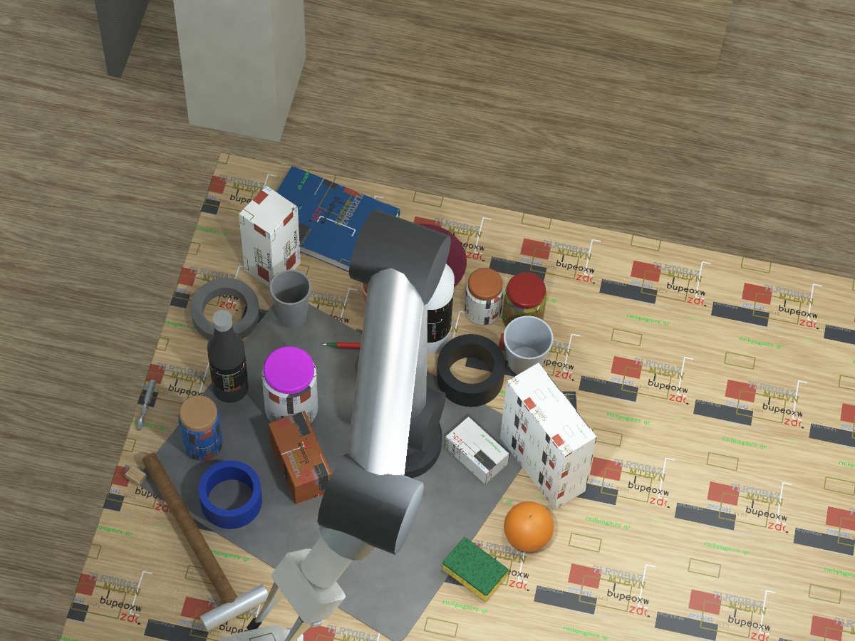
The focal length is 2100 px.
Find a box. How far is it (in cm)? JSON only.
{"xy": [547, 436], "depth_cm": 326.5}
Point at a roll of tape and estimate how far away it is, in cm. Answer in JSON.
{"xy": [221, 290], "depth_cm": 358.4}
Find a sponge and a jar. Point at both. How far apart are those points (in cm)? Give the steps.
Sponge: pixel (474, 568), depth ≈ 333.0 cm
Jar: pixel (524, 297), depth ≈ 349.5 cm
Difference across the image ≈ 44.0 cm
Depth difference = 349.5 - 333.0 = 16.5 cm
Total distance = sqrt(difference across the image^2 + depth difference^2) = sqrt(44.0^2 + 16.5^2) = 47.0 cm
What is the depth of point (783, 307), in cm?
361.7
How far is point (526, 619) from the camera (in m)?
3.32
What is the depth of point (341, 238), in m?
3.64
